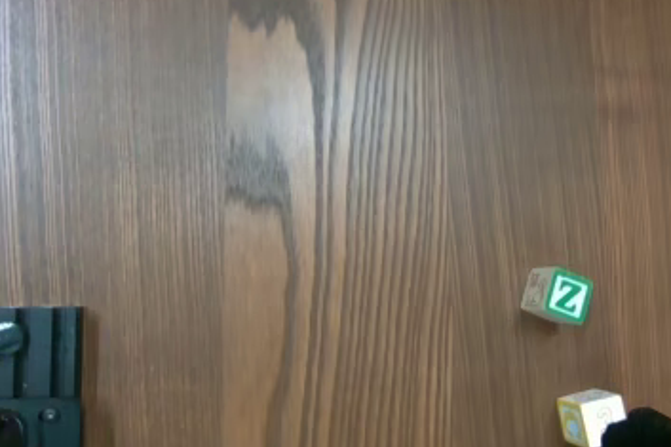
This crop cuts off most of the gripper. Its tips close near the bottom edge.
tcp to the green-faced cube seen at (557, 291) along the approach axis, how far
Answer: 26.8 cm
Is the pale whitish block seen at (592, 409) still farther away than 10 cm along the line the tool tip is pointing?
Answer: yes
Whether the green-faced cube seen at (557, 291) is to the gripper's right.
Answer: yes
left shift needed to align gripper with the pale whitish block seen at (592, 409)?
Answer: no
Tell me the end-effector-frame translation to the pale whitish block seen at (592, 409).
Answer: right: 17.4 cm / down: 21.1 cm / forward: 23.4 cm
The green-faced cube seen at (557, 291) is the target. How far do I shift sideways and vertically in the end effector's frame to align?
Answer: right: 15.1 cm / down: 14.3 cm
